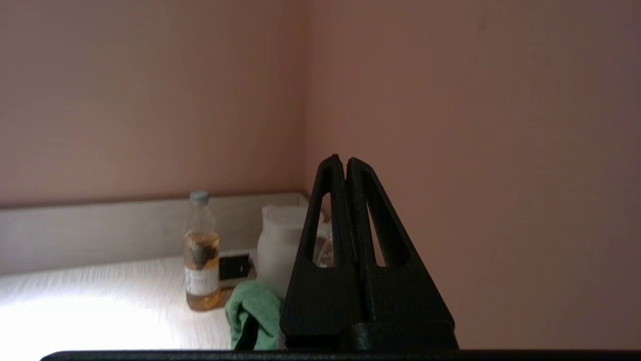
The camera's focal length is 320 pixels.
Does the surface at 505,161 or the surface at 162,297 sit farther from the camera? the surface at 162,297
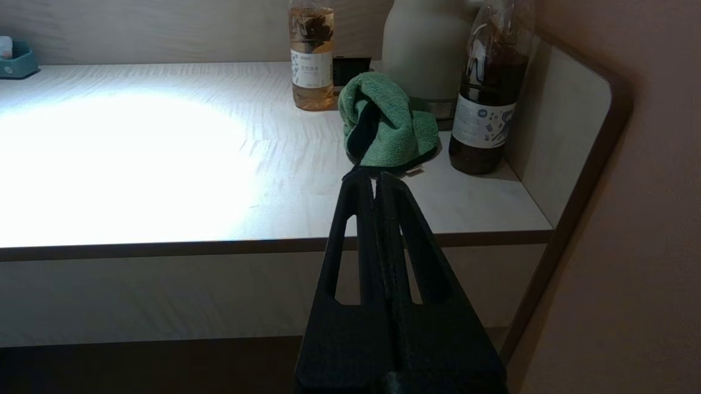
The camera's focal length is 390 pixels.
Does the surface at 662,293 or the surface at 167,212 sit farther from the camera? the surface at 167,212
